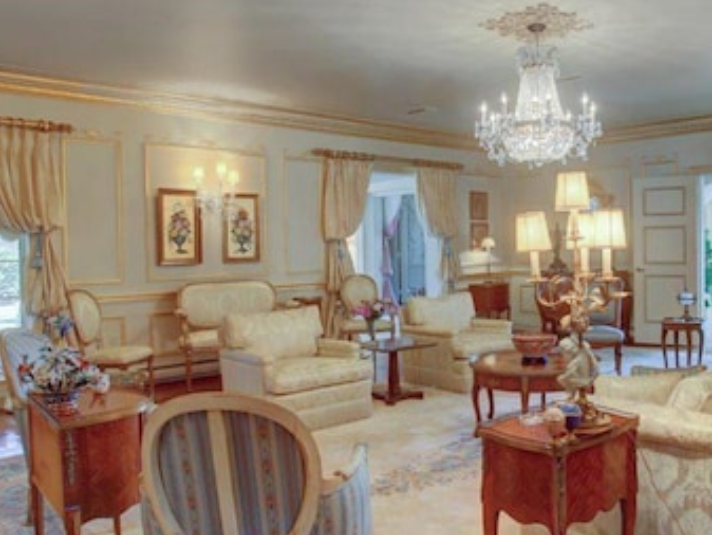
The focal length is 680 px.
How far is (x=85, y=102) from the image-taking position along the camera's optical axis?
6705 mm

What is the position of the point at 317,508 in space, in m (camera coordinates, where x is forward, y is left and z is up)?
(2.15, 0.10, -0.74)

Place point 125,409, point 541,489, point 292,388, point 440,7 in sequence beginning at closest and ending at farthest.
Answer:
point 541,489, point 125,409, point 440,7, point 292,388

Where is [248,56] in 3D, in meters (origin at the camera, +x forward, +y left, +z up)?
(5.48, 0.79, 1.64)

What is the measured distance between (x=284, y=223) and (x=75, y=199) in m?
2.09

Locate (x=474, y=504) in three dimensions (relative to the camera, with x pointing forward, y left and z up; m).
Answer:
(3.50, -0.62, -1.23)

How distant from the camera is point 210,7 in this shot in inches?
172

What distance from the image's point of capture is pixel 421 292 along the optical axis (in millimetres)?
10080

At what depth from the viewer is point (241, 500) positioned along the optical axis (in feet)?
7.02

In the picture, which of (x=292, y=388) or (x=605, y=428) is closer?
(x=605, y=428)

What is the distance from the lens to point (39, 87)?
6.43 meters

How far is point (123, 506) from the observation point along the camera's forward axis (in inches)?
116

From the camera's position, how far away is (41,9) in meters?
4.57

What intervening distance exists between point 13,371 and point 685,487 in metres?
2.99

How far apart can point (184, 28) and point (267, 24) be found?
22.8 inches

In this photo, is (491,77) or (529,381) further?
(491,77)

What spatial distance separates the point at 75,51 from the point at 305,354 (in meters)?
2.86

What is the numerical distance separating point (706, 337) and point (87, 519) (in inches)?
304

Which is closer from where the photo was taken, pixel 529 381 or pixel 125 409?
pixel 125 409

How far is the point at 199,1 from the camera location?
427 cm

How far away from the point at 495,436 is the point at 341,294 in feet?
19.4

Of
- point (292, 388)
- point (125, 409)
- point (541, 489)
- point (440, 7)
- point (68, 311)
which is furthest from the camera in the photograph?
point (68, 311)

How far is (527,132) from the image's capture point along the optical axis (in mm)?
4748
